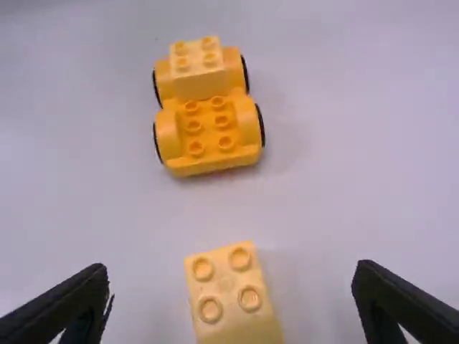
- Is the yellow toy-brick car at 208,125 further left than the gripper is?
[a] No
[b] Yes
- b
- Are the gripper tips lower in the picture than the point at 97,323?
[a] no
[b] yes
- a
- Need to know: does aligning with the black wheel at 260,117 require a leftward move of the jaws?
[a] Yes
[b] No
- b
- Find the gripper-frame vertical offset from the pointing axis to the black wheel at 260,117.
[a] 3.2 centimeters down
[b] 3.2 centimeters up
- b
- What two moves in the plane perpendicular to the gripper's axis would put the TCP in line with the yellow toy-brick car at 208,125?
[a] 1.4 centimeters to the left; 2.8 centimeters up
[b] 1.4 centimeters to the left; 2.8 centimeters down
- a
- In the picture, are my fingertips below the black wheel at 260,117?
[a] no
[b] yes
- b
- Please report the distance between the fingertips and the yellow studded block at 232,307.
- 2.1 centimeters
